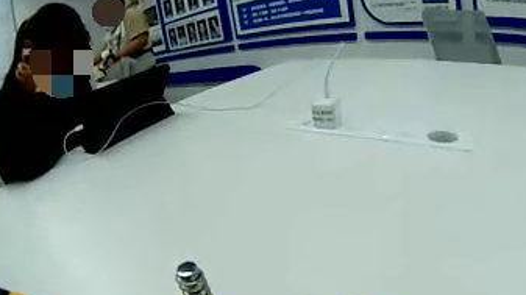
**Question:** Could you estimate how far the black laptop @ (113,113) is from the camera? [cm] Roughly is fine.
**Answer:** 59

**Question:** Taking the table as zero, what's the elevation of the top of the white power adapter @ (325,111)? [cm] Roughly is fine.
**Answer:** 4

